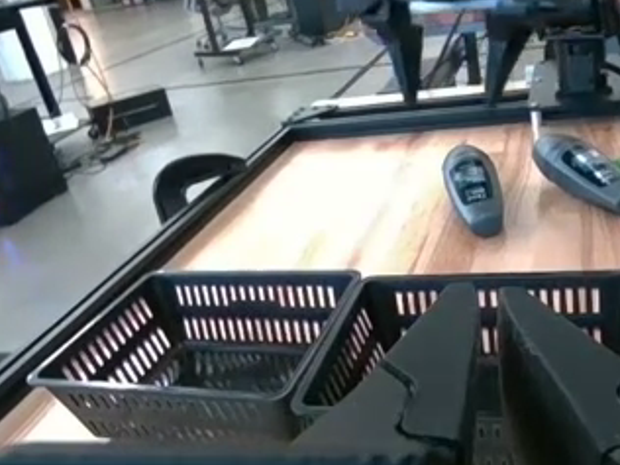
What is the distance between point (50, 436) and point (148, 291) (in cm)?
10.2

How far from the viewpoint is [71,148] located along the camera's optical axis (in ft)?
14.205

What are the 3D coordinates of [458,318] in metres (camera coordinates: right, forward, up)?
(0.021, 0.090, -0.012)

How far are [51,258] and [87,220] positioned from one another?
389mm

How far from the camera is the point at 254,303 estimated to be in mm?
436

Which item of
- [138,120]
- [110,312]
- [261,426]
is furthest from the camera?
[138,120]

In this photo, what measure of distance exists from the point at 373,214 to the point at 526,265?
180 millimetres

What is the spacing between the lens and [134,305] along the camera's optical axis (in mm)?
442

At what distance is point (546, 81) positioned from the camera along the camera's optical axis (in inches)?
29.00

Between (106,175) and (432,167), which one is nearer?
(432,167)

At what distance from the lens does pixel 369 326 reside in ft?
1.218

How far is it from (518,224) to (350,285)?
0.206 m

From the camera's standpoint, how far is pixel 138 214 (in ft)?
10.635

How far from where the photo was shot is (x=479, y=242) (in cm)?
50.3

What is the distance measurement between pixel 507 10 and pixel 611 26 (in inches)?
10.70

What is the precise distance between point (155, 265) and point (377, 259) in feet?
0.669

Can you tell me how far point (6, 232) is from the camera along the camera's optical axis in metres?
3.423

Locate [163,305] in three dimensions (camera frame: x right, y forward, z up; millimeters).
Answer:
(-96, 459, -49)

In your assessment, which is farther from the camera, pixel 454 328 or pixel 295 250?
pixel 295 250

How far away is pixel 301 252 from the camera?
0.567 m

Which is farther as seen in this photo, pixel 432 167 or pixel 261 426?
pixel 432 167

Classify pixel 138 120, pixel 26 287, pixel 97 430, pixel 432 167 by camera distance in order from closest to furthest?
pixel 97 430 → pixel 432 167 → pixel 26 287 → pixel 138 120

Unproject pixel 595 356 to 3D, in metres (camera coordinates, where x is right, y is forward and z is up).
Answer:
(0.035, 0.073, -0.015)
